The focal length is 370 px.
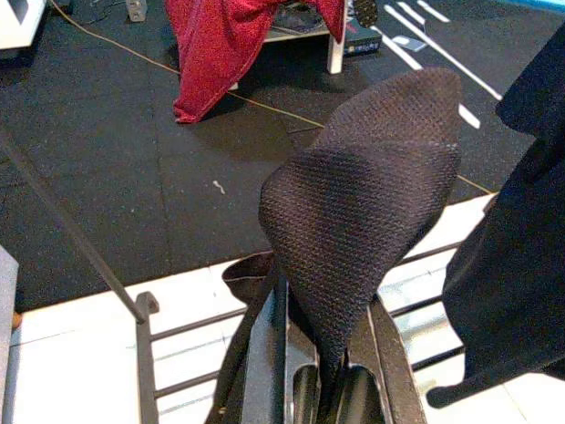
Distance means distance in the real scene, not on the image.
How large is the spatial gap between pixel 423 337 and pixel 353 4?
0.984 metres

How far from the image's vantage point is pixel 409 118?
76 mm

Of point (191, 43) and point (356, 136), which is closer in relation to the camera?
point (356, 136)

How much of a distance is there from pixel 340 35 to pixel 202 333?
1032mm

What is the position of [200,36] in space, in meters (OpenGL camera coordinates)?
(-0.268, 0.571, -1.189)

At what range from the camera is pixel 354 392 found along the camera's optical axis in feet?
0.214

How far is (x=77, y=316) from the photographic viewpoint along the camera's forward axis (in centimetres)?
89.2

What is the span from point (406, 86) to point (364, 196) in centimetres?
2.9

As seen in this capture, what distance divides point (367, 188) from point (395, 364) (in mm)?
33

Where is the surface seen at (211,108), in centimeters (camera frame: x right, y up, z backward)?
(-25.2, 37.0, -131.2)

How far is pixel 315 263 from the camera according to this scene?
71 mm

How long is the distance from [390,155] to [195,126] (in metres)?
1.345

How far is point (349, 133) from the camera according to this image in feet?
0.260

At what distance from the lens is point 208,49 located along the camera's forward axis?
119.7 centimetres

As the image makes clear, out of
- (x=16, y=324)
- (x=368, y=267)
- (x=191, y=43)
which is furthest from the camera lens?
(x=191, y=43)

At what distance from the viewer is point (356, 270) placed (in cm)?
6.6

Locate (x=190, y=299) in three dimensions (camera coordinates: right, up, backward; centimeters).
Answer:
(-22.9, -21.9, -92.7)

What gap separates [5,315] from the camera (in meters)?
0.708

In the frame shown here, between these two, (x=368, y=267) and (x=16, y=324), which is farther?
(x=16, y=324)

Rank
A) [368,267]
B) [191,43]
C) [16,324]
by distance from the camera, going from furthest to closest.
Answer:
[191,43], [16,324], [368,267]

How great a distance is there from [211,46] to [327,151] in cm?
125.3

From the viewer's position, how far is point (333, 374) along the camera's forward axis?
68mm
